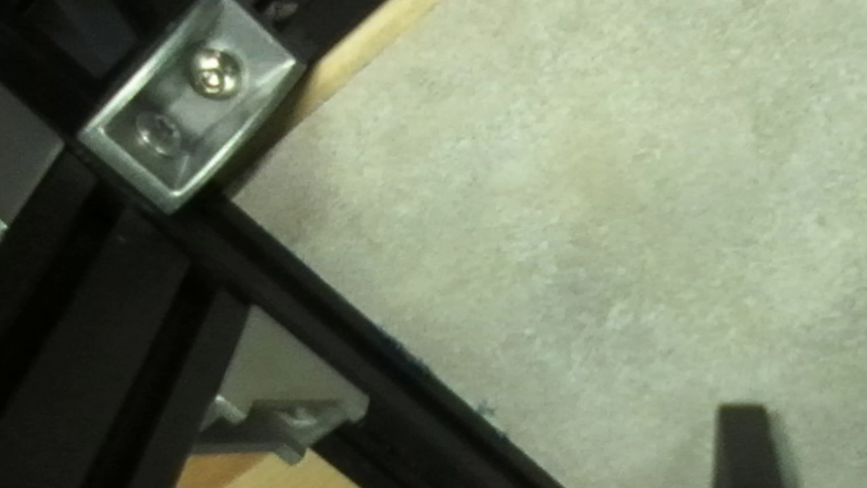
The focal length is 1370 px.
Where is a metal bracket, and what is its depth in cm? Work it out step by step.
Location: (191, 94)
Endpoints: (125, 181), (263, 24)
Apparent size = sqrt((263 - 125)^2 + (181 - 24)^2) = 209 px
Real size ≈ 3.5 cm
Depth = focal length * real size / apparent size = 1370 * 3.5 / 209 = 22.9 cm
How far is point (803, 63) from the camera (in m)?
0.23
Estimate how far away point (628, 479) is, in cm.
29.1
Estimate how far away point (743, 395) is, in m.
0.28
